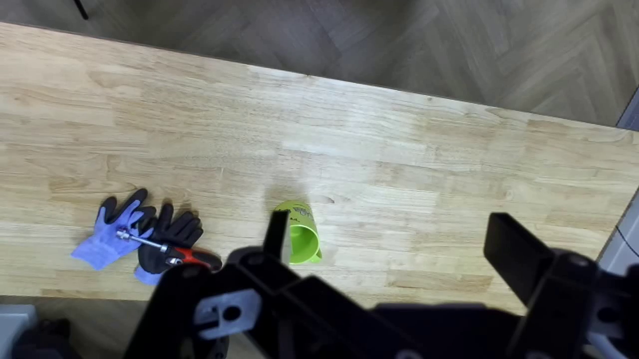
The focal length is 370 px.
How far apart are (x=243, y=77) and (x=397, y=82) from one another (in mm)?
898

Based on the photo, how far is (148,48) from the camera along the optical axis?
1.893 ft

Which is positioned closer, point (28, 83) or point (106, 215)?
point (28, 83)

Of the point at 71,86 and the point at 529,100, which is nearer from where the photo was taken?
the point at 71,86

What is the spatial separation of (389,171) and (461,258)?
0.30 m

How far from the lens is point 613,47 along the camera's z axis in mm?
1441

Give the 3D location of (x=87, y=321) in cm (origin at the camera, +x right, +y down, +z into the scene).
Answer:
(-104.3, 62.4, 163.2)

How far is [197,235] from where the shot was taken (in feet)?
2.33

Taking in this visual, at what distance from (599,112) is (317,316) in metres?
1.91

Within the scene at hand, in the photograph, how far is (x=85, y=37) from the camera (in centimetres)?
55.8

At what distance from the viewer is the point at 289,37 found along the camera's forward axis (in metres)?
1.27

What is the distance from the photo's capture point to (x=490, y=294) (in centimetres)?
91.6

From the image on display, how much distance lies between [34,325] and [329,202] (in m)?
1.59

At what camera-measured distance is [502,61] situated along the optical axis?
4.603 ft

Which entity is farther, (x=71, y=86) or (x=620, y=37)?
(x=620, y=37)

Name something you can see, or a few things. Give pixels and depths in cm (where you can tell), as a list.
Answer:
- long wooden table (379,164): 71.9 cm
- lime-green mug (304,231)

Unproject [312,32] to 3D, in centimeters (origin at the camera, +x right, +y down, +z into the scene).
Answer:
(-3.2, -52.1, 127.5)

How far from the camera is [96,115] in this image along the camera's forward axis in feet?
1.99
